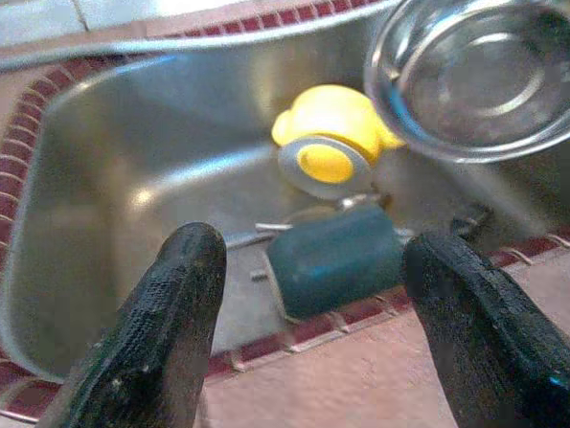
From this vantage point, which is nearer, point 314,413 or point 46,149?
point 314,413

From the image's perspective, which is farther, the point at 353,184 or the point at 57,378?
the point at 353,184

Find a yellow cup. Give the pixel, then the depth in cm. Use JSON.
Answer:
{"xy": [333, 134], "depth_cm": 36.4}

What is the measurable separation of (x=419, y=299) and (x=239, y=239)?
0.308 m

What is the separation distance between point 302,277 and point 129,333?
0.215m

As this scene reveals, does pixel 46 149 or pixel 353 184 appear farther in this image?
pixel 353 184

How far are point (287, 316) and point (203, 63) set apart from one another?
0.247m

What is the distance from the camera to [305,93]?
38.9 cm

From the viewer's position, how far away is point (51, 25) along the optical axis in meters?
0.384

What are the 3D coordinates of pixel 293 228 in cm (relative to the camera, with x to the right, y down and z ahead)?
(0.7, 1.1, 30.2)

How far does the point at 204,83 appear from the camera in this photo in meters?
0.383

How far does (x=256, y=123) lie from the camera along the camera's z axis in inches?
16.99

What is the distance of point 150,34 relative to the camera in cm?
38.1

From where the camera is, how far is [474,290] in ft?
0.234

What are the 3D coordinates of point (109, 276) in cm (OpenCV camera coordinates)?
(-14.0, 5.0, 30.9)

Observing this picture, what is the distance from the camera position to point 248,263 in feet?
1.207

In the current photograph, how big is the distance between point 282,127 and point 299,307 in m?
0.203

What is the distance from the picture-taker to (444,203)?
0.393 metres
